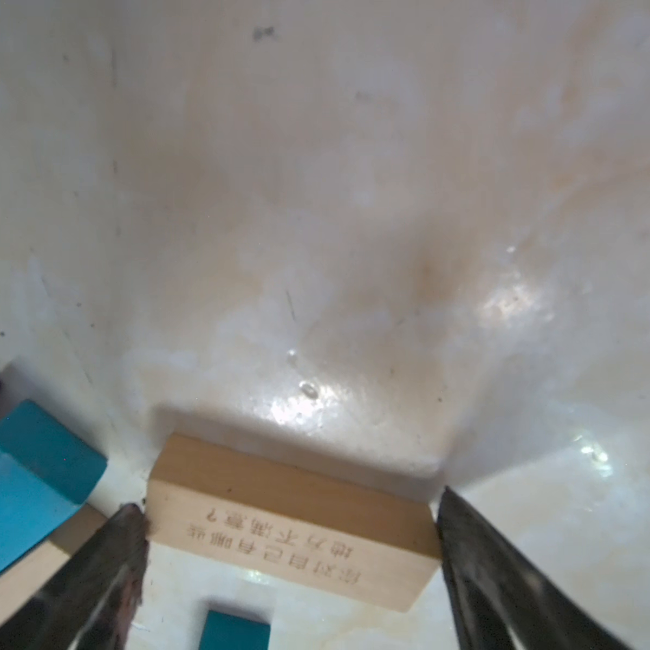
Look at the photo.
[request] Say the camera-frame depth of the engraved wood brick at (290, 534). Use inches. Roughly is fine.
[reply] I'd say 4 inches.
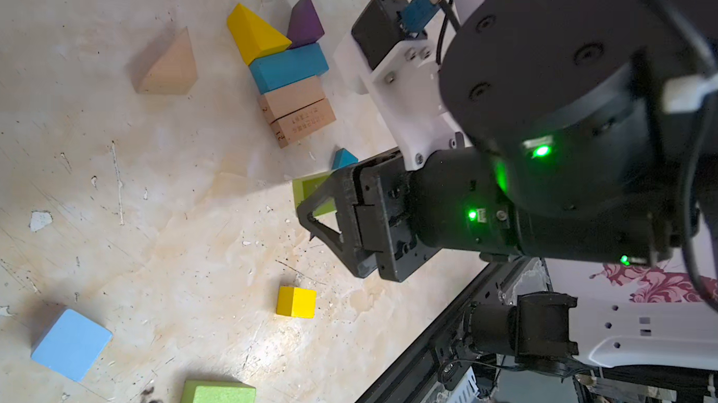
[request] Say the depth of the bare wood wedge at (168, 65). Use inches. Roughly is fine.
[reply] I'd say 10 inches.
